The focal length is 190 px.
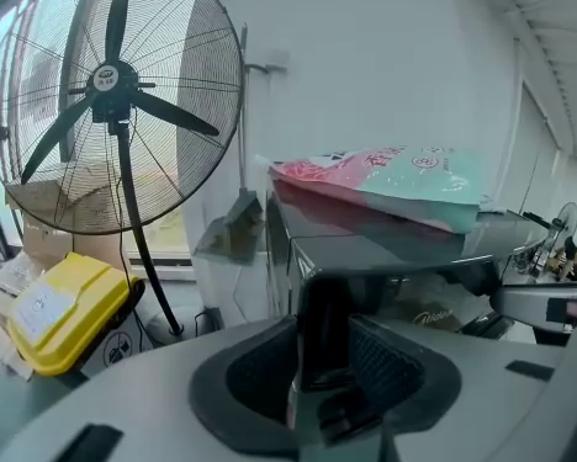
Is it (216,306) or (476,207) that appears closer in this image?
(476,207)

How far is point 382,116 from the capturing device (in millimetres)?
701

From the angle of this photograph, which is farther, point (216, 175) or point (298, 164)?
point (216, 175)

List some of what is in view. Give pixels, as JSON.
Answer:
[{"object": "script logo", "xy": [446, 314]}]

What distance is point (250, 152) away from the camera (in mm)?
708

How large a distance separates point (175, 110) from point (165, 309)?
751mm

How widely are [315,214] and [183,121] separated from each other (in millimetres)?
535

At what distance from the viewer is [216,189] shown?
0.72m

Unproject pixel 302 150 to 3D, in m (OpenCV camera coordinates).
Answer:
(0.053, -0.334, 0.738)

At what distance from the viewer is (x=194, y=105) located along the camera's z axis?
48.5 cm

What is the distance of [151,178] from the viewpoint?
0.49 meters

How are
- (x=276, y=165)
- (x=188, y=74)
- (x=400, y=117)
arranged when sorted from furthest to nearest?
(x=400, y=117) → (x=188, y=74) → (x=276, y=165)

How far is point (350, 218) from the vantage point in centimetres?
14.2

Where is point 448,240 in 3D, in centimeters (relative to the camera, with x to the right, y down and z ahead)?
(11.9, 0.8, 11.0)

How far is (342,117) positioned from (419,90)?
474 mm

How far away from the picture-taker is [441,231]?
0.412ft

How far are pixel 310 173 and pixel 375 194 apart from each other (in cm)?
8.1

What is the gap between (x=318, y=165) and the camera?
0.647 ft
